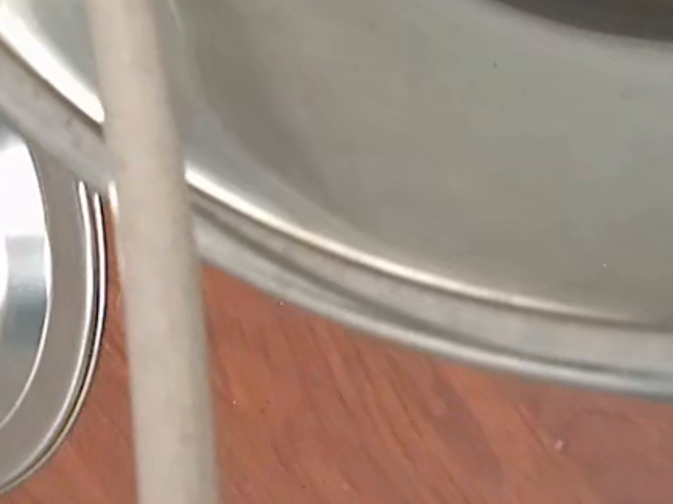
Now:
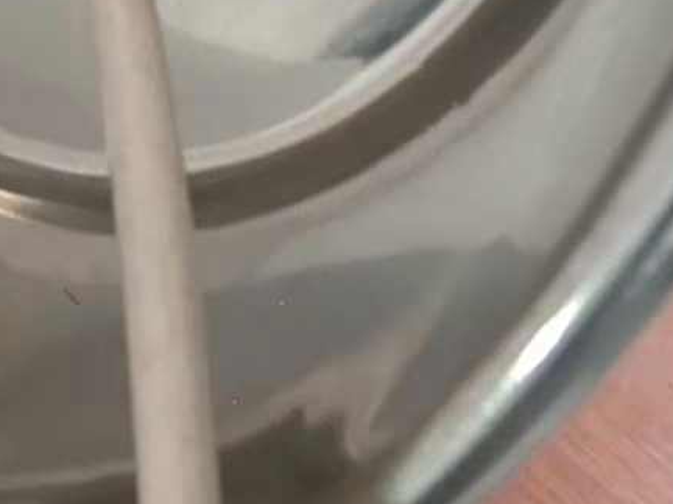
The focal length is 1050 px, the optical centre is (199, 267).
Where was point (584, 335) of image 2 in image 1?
moved
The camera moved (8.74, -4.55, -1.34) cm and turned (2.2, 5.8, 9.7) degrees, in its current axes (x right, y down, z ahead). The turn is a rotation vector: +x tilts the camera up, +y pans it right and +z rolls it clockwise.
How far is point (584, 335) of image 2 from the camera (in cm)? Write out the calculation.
Match in image 1: it moved, so can't triangulate
Depth by eye ≈ 7.6 cm
